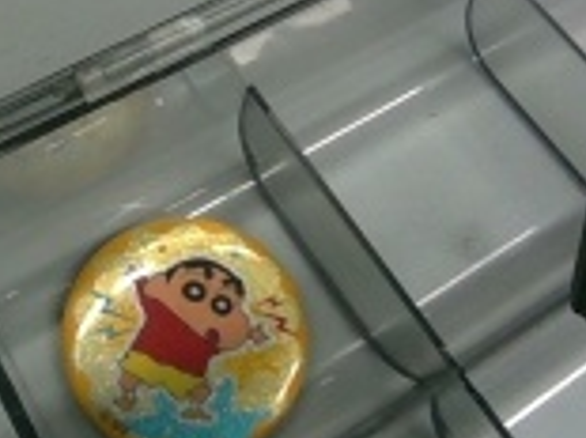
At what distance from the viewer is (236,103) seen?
164 mm

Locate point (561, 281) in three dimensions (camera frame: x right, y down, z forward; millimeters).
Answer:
(50, 11, 169)

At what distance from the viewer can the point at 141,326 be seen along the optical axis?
14.8 cm

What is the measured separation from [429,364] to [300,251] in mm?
32

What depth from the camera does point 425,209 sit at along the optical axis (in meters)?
0.172

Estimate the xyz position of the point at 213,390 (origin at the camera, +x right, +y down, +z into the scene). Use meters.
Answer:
(-0.014, 0.030, 0.146)

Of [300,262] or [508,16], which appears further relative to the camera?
[508,16]

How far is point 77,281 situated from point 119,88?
0.149ft

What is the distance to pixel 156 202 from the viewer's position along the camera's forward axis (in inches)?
6.32

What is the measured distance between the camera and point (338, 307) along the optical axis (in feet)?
0.515

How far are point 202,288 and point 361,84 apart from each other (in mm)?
58

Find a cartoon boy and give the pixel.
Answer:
(187,341)

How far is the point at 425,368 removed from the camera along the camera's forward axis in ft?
0.477

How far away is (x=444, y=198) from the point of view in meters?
0.173

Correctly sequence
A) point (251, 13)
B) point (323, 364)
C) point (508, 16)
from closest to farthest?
1. point (251, 13)
2. point (323, 364)
3. point (508, 16)

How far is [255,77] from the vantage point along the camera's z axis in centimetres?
16.3

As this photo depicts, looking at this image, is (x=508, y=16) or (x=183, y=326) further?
(x=508, y=16)

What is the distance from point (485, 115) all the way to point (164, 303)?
3.17 inches
